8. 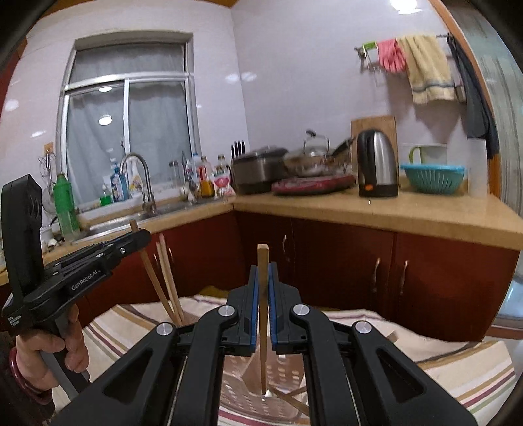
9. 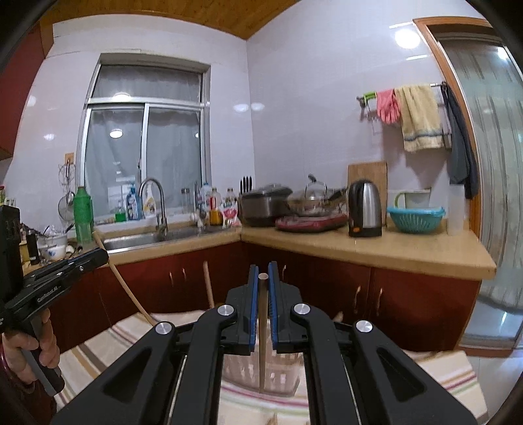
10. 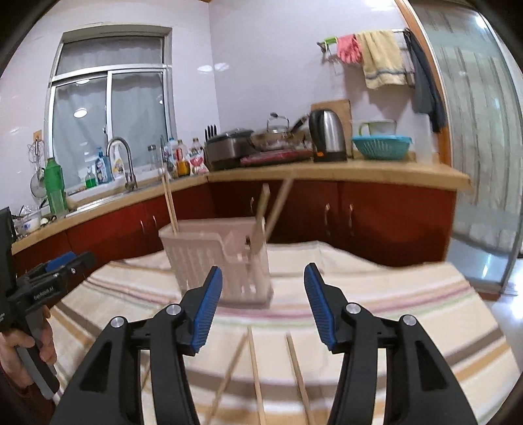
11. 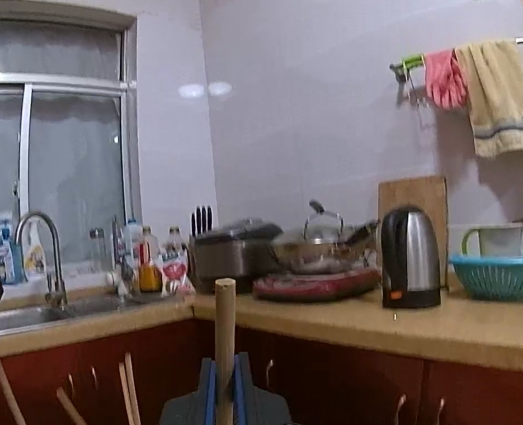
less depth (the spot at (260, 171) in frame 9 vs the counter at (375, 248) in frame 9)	the counter at (375, 248) in frame 9
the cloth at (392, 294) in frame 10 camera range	0.28 m
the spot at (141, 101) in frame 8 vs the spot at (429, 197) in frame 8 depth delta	0.66 m
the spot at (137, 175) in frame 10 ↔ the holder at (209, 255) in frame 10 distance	1.28 m
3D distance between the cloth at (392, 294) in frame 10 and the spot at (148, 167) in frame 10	1.67 m
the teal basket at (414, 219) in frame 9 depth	0.63 m
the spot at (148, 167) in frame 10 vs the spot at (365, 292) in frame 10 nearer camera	the spot at (365, 292) in frame 10
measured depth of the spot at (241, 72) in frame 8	1.44 m
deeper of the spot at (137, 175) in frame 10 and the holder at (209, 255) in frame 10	the spot at (137, 175) in frame 10
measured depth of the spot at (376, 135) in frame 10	0.74 m
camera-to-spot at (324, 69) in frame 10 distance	0.92 m
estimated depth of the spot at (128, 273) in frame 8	0.64 m
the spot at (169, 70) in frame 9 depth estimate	1.38 m
